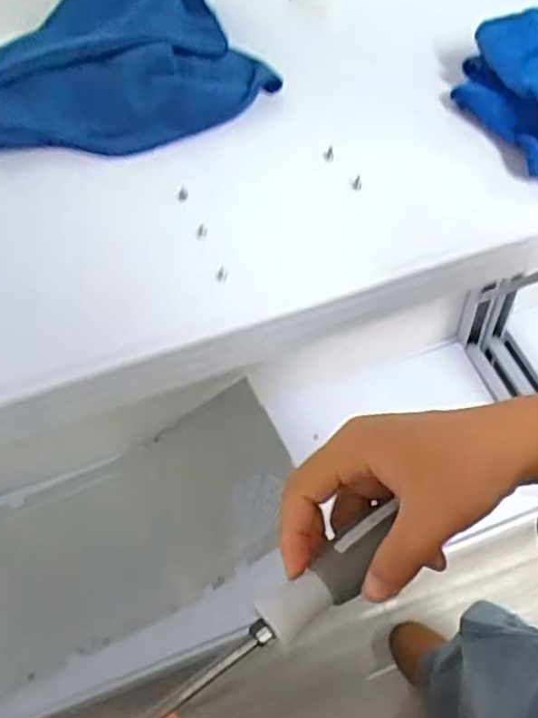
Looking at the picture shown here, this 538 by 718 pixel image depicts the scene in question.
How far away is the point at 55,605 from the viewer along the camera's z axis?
1.166m

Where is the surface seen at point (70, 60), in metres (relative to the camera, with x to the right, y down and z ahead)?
(-0.165, -0.250, 0.654)

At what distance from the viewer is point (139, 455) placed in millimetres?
1290

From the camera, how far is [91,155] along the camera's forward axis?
25.19 inches

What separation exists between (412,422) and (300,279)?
9.13 inches

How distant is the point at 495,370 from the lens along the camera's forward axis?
58.99 inches

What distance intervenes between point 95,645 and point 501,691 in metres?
0.696

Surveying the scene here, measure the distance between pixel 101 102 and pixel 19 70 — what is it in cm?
7.5

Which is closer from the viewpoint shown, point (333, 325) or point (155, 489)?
point (333, 325)

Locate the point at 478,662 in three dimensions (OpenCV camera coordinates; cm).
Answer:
(23.3, 33.7, 75.4)

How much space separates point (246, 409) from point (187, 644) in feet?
1.307

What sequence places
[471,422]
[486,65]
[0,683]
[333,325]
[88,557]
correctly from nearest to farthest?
[471,422]
[333,325]
[486,65]
[0,683]
[88,557]

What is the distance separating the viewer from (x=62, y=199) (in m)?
0.611

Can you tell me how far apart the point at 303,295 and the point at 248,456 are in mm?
722

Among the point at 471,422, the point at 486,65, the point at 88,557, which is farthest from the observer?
the point at 88,557

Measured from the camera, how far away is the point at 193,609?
1.152 metres

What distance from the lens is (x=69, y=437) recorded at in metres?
1.269

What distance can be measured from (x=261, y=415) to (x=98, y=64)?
0.697 meters

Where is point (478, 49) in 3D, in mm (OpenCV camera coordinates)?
(190, -276, 656)

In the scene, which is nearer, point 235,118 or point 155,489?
point 235,118

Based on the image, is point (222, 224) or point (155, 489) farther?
point (155, 489)

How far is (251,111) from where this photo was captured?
26.39 inches

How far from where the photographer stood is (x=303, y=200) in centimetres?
60.3
